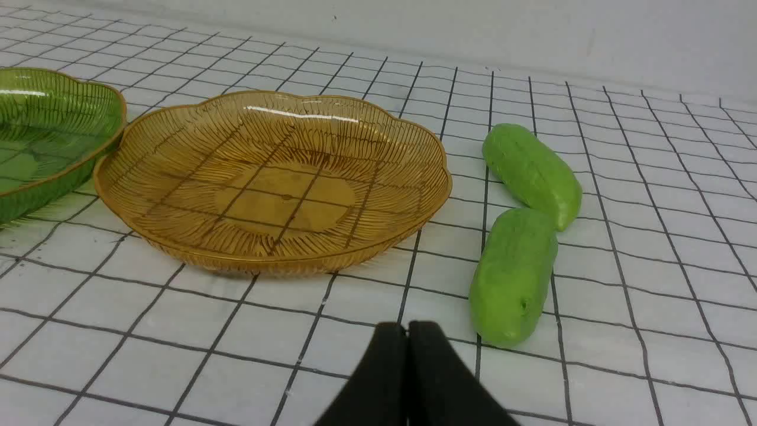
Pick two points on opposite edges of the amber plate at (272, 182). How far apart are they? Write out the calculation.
Physical span ≈ 23.7 cm
Edge pixels: (95, 170), (448, 195)
Span in pixels = √((448 − 95)² + (195 − 170)²) = 354 px
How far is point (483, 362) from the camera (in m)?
0.304
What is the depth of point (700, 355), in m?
0.322
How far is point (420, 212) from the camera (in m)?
0.391
